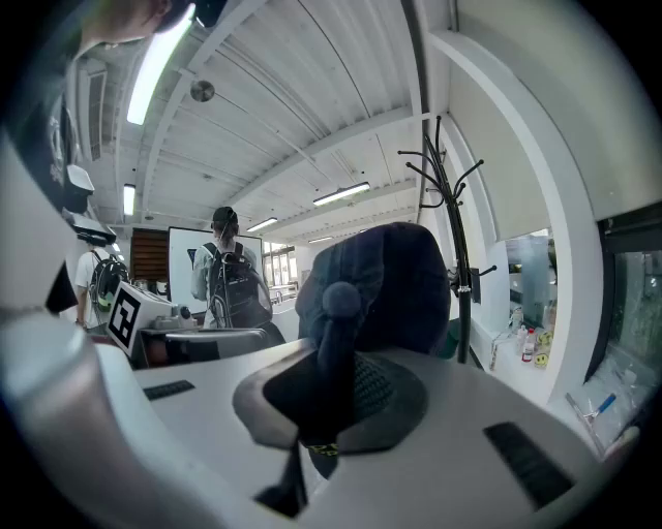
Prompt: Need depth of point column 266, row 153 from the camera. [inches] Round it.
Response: 75 inches.

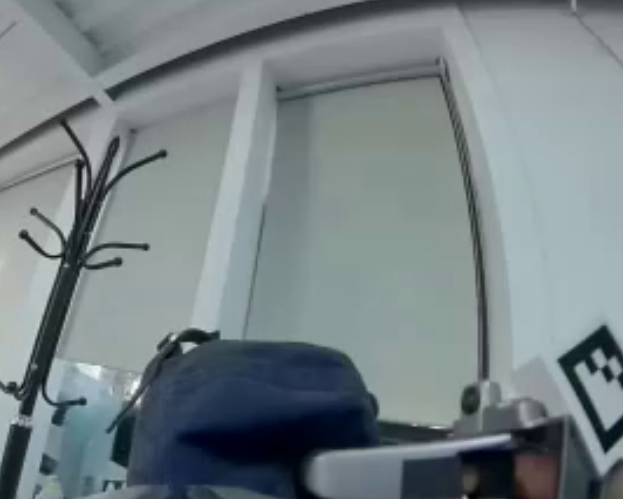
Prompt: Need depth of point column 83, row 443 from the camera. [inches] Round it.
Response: 54 inches.

